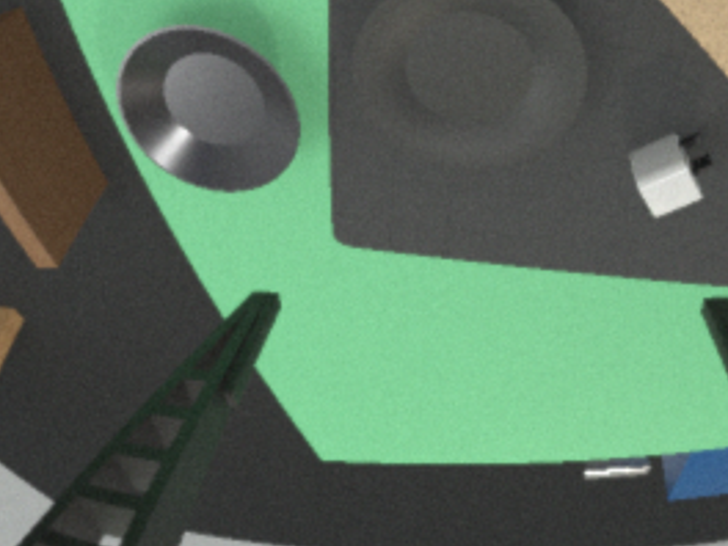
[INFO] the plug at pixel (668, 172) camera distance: 36.1 centimetres
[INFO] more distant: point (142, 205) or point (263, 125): point (142, 205)
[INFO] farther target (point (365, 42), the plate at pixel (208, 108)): the plate at pixel (208, 108)
